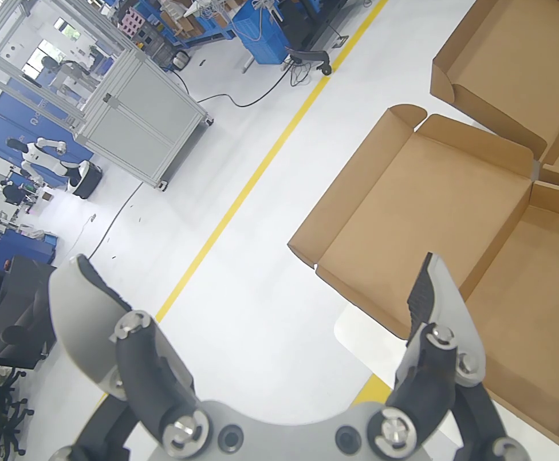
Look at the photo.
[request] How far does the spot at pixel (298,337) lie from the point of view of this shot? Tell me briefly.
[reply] Close to 138 cm.
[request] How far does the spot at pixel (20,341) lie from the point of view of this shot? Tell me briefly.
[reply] Close to 266 cm.
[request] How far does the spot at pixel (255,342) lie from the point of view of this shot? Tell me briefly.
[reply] Close to 152 cm.
